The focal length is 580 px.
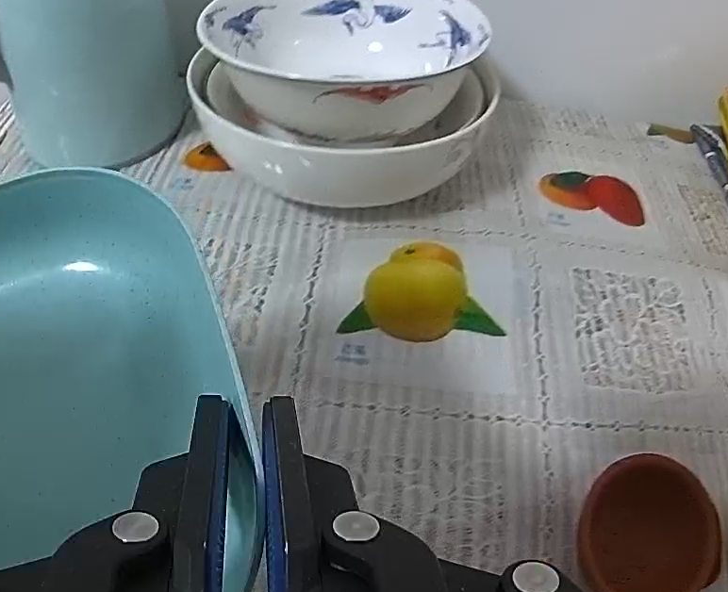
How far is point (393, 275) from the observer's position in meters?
0.316

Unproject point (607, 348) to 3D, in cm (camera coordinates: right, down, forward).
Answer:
(13.6, 2.9, 30.2)

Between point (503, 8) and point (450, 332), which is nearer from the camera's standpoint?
point (450, 332)

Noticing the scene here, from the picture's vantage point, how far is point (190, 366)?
0.463ft

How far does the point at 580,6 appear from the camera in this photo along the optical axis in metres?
0.411

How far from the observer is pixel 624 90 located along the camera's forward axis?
0.462 meters

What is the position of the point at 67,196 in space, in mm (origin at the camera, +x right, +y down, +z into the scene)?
(-84, -29, 150)

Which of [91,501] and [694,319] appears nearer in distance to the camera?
[91,501]

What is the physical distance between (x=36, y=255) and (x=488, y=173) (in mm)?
311

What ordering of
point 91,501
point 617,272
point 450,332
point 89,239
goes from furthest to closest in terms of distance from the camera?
point 617,272 → point 450,332 → point 89,239 → point 91,501

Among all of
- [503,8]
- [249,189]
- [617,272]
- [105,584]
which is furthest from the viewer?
[503,8]

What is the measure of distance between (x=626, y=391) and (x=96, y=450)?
25.6 centimetres

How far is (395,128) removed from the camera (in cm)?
31.7

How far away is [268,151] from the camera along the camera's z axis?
0.291 metres

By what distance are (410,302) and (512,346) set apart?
0.059 m

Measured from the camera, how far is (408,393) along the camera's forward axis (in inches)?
10.87

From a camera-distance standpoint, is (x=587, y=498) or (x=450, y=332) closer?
(x=587, y=498)

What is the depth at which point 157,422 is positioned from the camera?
138 millimetres

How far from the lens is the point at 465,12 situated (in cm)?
34.7

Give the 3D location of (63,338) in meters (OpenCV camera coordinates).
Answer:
(-0.085, 0.013, 0.149)

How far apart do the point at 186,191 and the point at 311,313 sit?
0.421 ft

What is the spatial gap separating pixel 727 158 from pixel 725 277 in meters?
0.137

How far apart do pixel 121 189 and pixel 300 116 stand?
17.3 cm
